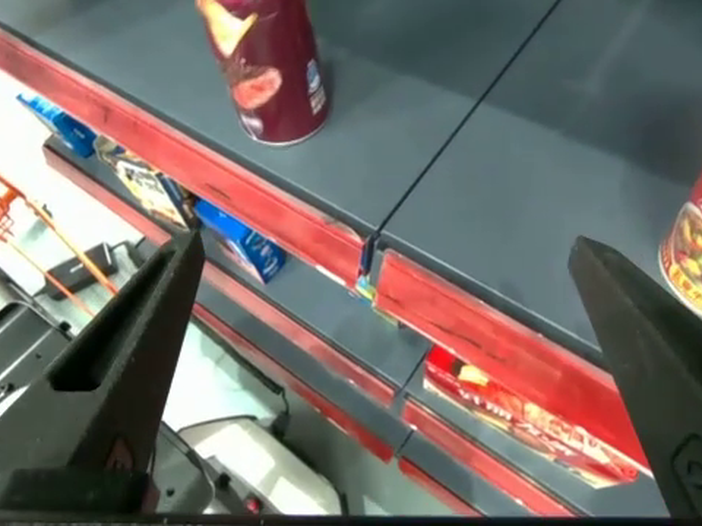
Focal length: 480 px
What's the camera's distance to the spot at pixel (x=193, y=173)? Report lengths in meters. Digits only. 0.368
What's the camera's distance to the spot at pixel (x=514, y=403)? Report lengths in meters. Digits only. 0.519
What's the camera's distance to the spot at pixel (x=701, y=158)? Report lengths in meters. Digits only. 0.290
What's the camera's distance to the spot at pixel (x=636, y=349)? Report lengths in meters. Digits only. 0.093
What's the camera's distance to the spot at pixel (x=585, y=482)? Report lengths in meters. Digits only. 0.569
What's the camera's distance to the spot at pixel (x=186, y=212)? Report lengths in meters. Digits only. 0.754
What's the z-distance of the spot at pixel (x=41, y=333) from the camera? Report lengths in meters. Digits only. 0.422
